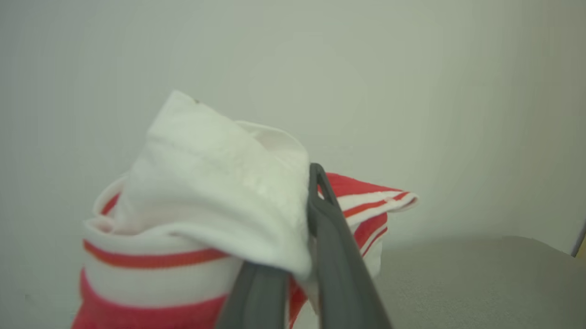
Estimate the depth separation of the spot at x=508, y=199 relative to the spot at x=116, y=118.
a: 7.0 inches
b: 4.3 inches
a
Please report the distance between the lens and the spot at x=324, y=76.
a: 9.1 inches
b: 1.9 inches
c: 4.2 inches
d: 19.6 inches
d
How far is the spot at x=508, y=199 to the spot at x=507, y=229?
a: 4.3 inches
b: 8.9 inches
a
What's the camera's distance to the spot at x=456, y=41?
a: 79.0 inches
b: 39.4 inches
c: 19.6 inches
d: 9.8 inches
c
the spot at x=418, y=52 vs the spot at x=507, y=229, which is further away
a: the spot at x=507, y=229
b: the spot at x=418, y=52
a
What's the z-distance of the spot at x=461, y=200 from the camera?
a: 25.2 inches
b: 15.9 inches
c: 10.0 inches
a
